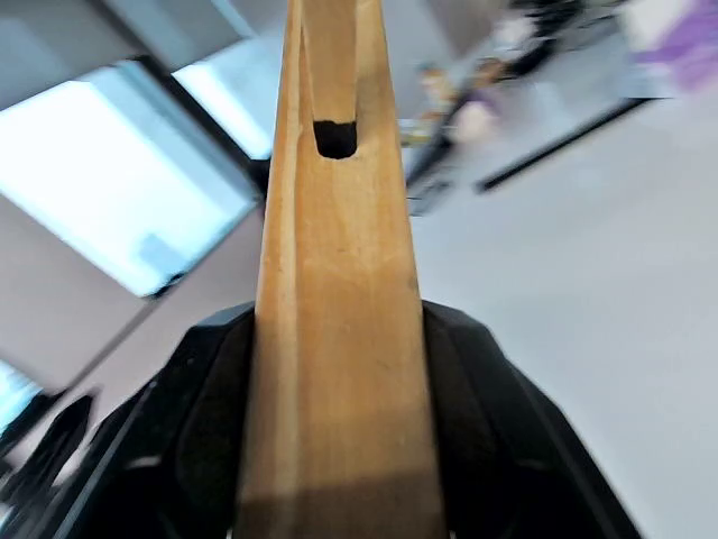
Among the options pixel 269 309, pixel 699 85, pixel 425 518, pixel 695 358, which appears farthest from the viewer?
pixel 699 85

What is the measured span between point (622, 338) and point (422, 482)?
0.27 m

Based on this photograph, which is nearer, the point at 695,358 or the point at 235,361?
the point at 235,361

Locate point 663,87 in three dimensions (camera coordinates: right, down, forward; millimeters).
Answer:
(389, -250, 415)

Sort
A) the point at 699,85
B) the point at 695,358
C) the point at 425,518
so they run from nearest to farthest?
1. the point at 425,518
2. the point at 695,358
3. the point at 699,85

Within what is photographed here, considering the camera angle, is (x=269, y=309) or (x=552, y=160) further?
(x=552, y=160)

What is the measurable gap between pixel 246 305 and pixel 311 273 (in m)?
0.02

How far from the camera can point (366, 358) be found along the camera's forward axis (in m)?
0.08

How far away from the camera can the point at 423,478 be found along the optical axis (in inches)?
2.65

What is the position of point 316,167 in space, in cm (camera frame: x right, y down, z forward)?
(-0.9, -3.5, 9.8)

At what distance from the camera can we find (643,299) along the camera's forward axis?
26.6 cm

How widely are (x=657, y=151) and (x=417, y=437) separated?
0.48 meters

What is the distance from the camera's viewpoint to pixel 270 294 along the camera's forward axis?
0.284ft

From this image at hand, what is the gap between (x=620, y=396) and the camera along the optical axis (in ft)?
0.75

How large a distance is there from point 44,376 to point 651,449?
1558 millimetres

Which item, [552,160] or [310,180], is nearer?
[310,180]

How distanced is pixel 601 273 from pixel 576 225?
0.09 m

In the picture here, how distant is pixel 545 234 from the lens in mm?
403

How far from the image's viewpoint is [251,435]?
7.3 centimetres

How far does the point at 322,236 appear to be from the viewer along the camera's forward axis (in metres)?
0.09

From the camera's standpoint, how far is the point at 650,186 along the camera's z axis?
344 mm

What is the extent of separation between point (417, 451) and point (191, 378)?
0.05m

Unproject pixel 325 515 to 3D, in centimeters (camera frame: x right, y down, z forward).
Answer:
(-0.4, 4.3, 6.4)
